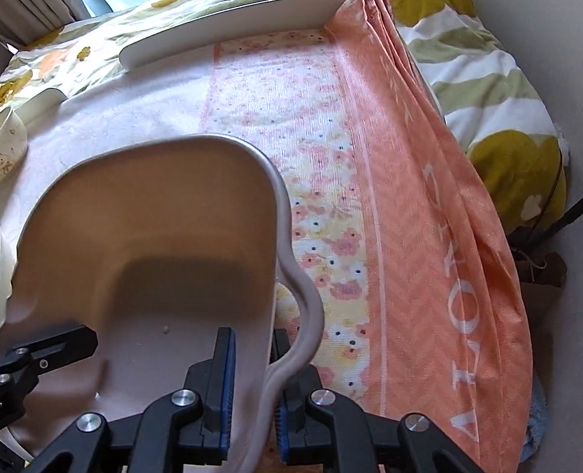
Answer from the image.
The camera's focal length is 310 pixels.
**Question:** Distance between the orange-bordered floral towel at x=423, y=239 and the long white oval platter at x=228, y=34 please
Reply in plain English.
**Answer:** Straight-line distance, the orange-bordered floral towel at x=423, y=239 to the long white oval platter at x=228, y=34: 25.0 cm.

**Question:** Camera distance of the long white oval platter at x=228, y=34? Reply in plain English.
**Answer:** From the viewpoint of this photo, the long white oval platter at x=228, y=34 is 24.5 cm away.

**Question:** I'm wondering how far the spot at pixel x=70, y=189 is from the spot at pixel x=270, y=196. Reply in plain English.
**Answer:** The distance separating the spot at pixel x=270, y=196 and the spot at pixel x=70, y=189 is roughly 10.3 cm.

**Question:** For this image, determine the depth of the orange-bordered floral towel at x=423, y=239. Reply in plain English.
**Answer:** From the viewpoint of this photo, the orange-bordered floral towel at x=423, y=239 is 14.5 cm away.

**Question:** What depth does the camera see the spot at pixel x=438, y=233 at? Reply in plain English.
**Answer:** The distance between the lens and the spot at pixel x=438, y=233 is 14.4 cm.

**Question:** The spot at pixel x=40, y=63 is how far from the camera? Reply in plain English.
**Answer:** The camera is separated from the spot at pixel x=40, y=63 by 81.4 cm.

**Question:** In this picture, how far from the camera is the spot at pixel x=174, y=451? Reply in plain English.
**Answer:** The spot at pixel x=174, y=451 sits 5.3 cm from the camera.

